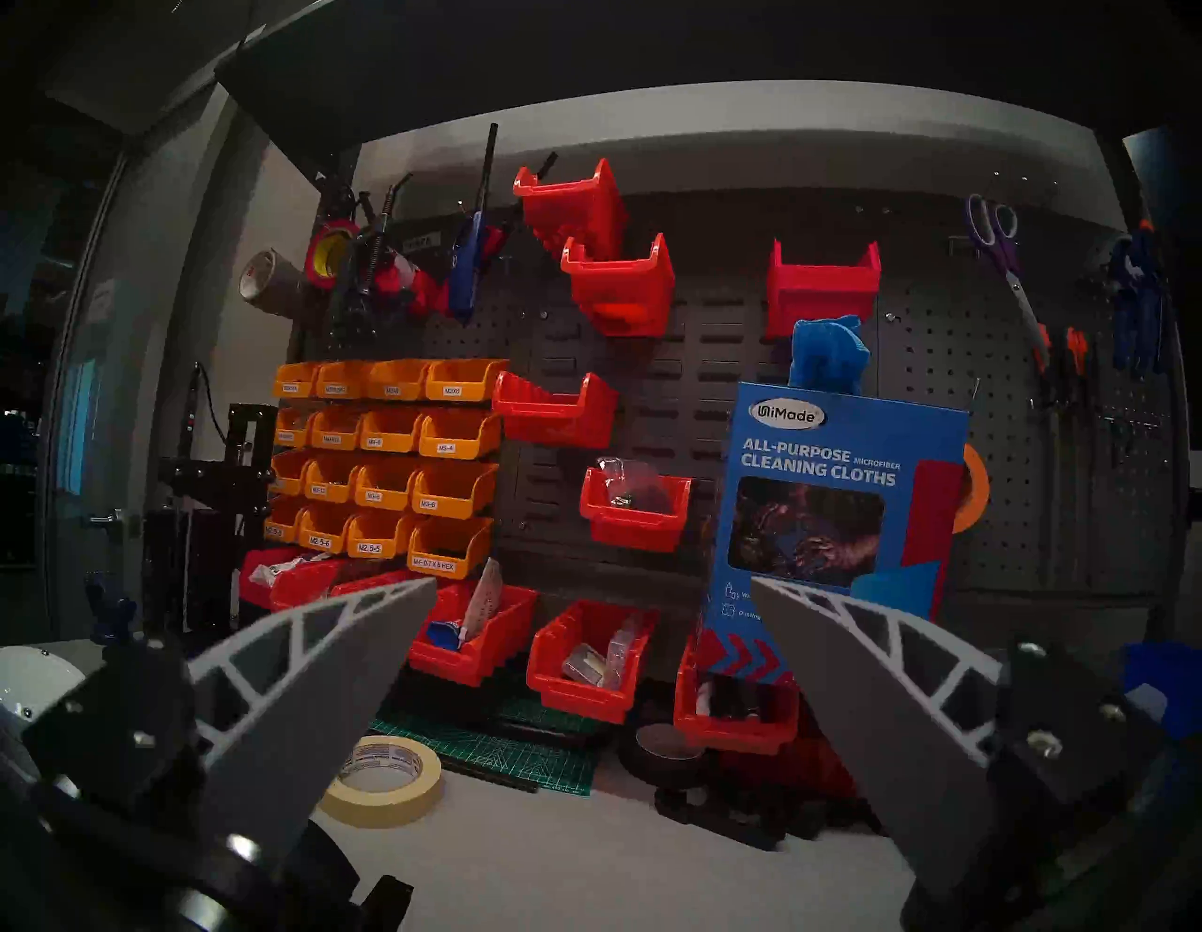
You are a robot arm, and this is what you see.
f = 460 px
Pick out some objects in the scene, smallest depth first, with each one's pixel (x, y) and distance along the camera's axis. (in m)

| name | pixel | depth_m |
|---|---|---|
| red plastic bin | [767, 737] | 0.358 |
| blue cloth | [828, 355] | 0.362 |
| beige masking tape roll | [386, 781] | 0.391 |
| purple handled scissors | [992, 227] | 0.417 |
| red plastic bin | [796, 293] | 0.437 |
| red plastic bin | [615, 526] | 0.441 |
| green cutting mat | [571, 772] | 0.450 |
| red plastic bin | [530, 413] | 0.472 |
| red plastic bin | [623, 298] | 0.479 |
| red plastic bin | [504, 634] | 0.490 |
| red plastic bin | [591, 211] | 0.499 |
| red plastic bin | [594, 623] | 0.548 |
| orange plastic bin | [449, 489] | 0.626 |
| orange plastic bin | [446, 547] | 0.629 |
| orange plastic bin | [402, 380] | 0.633 |
| orange plastic bin | [463, 434] | 0.638 |
| orange plastic bin | [375, 534] | 0.639 |
| orange plastic bin | [382, 483] | 0.656 |
| orange plastic bin | [397, 430] | 0.663 |

